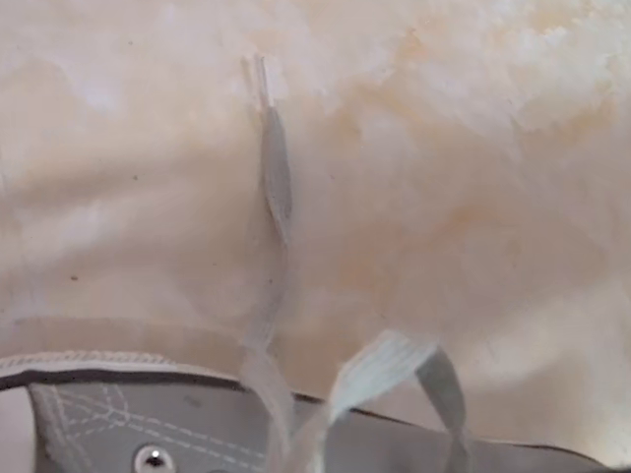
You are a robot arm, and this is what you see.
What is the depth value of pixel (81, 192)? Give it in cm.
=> Looks like 19.6 centimeters.
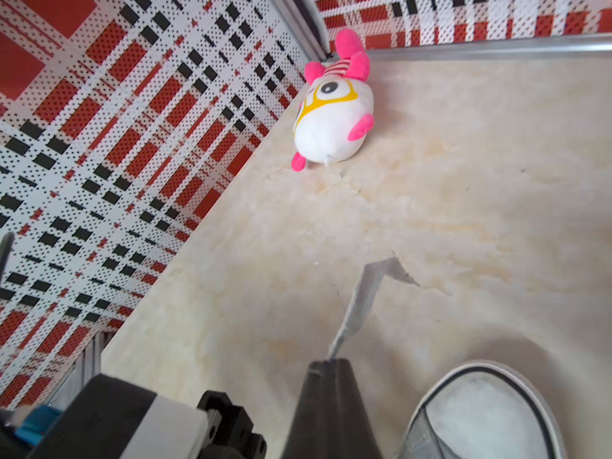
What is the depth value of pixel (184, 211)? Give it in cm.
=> Looks like 63.2 centimeters.
